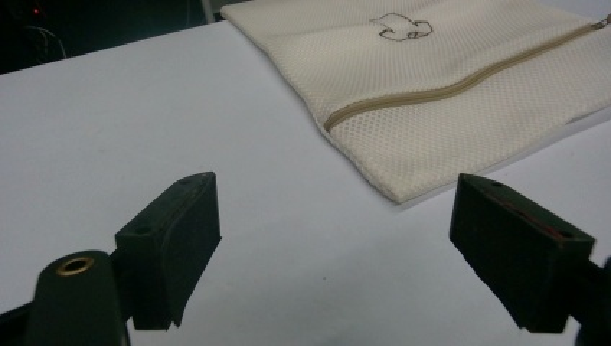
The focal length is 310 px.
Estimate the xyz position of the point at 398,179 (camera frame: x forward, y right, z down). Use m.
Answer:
(0.188, 0.056, 0.004)

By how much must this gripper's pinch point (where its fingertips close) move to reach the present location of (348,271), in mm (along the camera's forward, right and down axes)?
(41, 11, 41)

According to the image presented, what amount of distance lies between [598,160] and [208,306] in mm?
245

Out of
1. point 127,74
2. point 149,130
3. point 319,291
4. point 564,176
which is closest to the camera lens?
point 319,291

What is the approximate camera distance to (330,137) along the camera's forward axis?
0.220 metres

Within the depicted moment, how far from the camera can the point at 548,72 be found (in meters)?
0.260

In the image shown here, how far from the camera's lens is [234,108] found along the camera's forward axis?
0.814ft

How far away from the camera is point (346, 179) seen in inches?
7.68

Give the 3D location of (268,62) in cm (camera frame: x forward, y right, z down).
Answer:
(29.4, -3.5, -10.4)

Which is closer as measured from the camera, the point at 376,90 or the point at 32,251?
the point at 32,251

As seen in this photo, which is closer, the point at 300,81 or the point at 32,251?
the point at 32,251

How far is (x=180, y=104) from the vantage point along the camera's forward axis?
25.5cm

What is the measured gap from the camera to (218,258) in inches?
6.37

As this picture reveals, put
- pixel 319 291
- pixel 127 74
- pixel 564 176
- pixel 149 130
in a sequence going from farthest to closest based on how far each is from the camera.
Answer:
pixel 127 74 → pixel 149 130 → pixel 564 176 → pixel 319 291

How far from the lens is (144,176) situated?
203 millimetres

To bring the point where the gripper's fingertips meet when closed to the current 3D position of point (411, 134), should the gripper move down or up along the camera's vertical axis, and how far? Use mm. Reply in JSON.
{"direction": "up", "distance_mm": 34}

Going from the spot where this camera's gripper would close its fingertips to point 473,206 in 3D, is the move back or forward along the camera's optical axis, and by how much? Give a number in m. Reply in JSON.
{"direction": "back", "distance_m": 0.024}

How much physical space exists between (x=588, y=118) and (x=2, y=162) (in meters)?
0.417

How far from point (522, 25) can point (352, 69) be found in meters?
0.199

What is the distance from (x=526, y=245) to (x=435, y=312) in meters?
0.082

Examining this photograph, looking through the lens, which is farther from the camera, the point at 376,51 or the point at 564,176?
the point at 376,51

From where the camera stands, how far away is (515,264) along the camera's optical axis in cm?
7.6

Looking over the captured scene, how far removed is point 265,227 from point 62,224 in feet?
0.393

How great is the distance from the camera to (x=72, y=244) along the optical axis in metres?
0.171

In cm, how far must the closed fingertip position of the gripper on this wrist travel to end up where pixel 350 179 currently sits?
8.4

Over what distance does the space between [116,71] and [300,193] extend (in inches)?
9.21

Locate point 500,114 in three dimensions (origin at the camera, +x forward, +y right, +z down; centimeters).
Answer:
(22.6, 14.2, -4.3)
